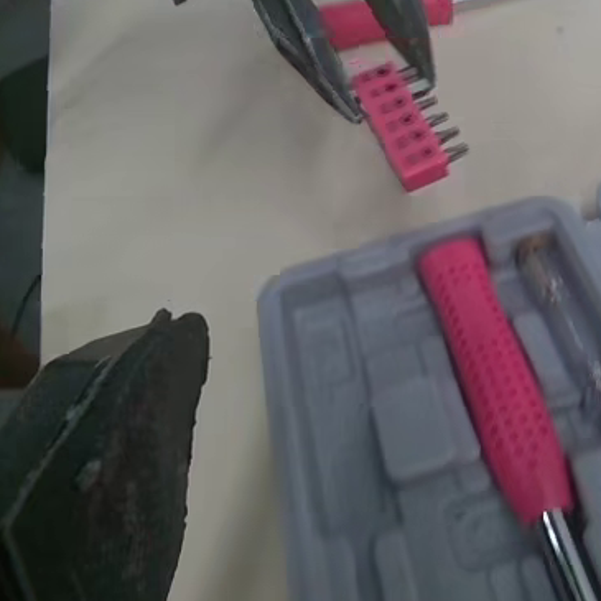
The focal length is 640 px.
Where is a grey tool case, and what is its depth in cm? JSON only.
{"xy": [415, 572], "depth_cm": 16.8}
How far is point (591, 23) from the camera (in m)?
0.329
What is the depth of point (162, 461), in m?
0.077
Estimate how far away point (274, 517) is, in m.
0.197
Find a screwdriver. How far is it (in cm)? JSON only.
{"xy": [526, 460], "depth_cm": 17.7}
